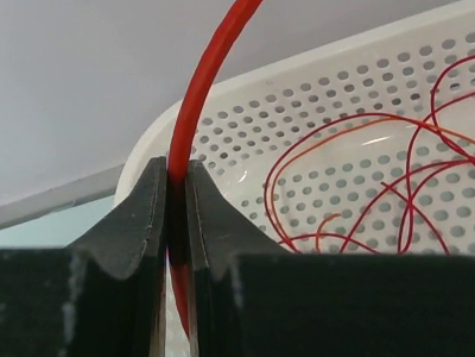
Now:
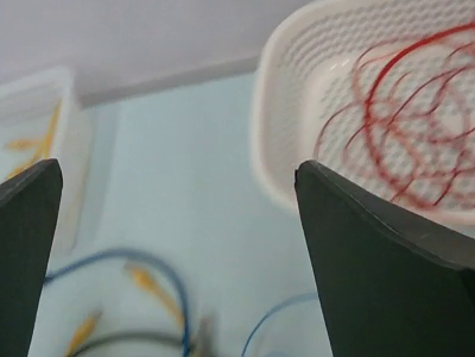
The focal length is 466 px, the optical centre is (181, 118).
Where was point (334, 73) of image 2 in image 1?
[241, 189]
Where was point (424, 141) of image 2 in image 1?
hidden
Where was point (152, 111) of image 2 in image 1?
hidden
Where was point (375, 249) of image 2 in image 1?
on the gripper
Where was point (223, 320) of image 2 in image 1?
out of view
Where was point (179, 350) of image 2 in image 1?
out of view
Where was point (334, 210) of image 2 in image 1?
on the gripper
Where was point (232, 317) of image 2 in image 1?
out of view
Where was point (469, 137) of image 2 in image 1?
hidden
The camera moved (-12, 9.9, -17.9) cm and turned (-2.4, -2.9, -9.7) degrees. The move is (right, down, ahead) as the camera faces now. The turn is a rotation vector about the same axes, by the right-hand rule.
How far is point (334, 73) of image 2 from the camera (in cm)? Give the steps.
Same point in image 1: (241, 189)
Lens distortion: small
Without the rotation = (241, 189) rotated by (2.4, 2.9, 9.7) degrees = (253, 181)
Disparity in y = 181 - 73 = 108 px
Pixels from centre = 181 - 118 = 63 px
Depth = (focal length × move down - pixels from centre × move ahead) / disparity = (466 × 9.9 - 63 × (-17.9)) / 108 = (4613.4 - (-1127.7)) / 108 = 5741.1 / 108 = 53.2 cm
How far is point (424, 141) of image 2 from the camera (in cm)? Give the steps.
Same point in image 1: hidden, so can't triangulate
Depth by eye ≈ 44.2 cm
